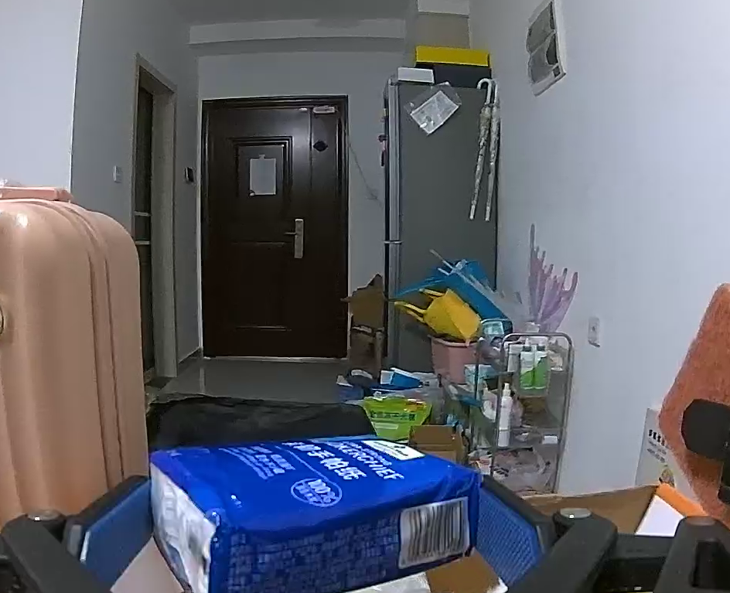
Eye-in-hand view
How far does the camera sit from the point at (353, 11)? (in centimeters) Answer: 397.9 centimeters.
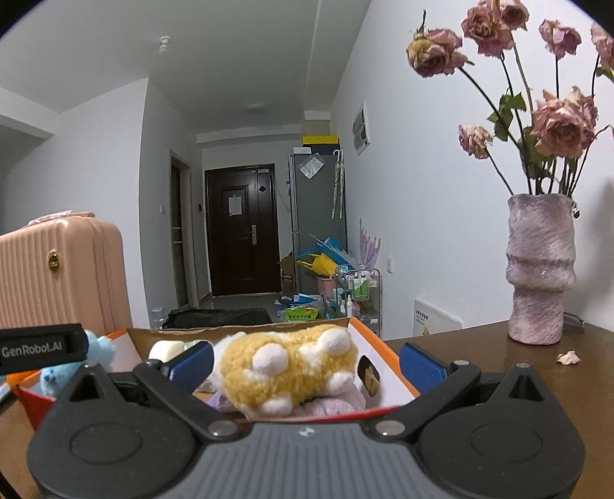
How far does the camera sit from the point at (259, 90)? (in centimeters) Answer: 283.2 centimeters.
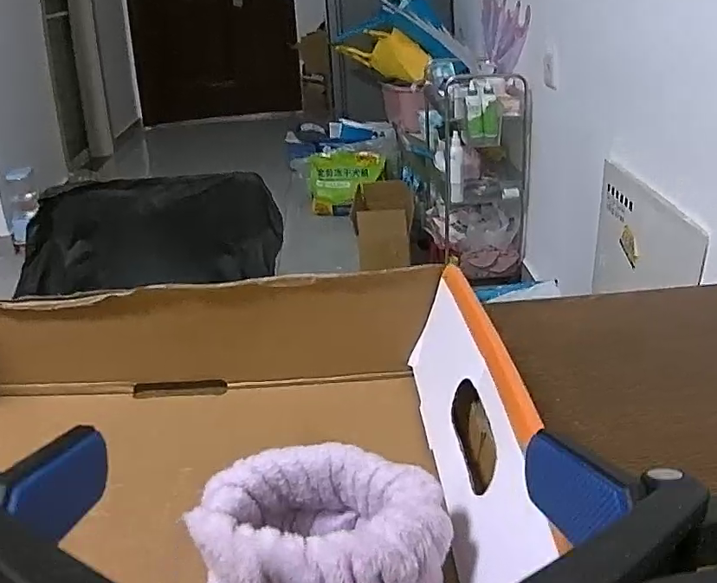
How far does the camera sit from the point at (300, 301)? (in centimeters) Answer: 35.6 centimeters.
